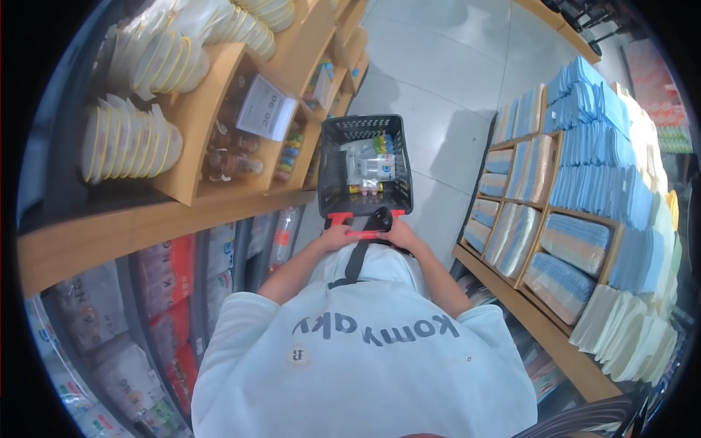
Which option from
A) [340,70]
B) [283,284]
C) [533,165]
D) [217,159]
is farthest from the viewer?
[340,70]

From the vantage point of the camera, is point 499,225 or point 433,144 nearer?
point 499,225

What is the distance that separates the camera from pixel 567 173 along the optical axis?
56.0cm

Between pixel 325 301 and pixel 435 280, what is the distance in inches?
11.14

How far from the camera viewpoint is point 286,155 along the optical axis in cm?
100.7

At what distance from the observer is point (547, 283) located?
0.56 meters

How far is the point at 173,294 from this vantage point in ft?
1.72

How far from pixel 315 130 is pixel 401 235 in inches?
28.27

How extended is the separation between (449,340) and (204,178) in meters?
0.70

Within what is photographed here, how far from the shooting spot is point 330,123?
1010 millimetres

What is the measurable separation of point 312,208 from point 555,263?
5.065ft

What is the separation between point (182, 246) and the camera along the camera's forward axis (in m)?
0.54

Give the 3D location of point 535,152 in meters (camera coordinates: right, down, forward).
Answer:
(0.804, -0.356, 0.768)

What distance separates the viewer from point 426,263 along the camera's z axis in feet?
1.85

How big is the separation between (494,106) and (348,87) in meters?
1.07

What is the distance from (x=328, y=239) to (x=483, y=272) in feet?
2.79

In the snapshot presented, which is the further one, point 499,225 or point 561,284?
point 499,225

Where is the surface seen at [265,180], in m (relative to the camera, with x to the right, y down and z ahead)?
(-0.327, -0.169, 0.711)

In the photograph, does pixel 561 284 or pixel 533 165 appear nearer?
pixel 561 284

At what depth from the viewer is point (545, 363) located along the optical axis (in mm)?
502

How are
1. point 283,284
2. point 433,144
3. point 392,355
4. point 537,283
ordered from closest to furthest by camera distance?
point 392,355
point 283,284
point 537,283
point 433,144

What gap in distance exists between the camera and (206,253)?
0.65m

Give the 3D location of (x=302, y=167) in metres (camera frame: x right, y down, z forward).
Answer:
(-0.291, -0.308, 1.077)
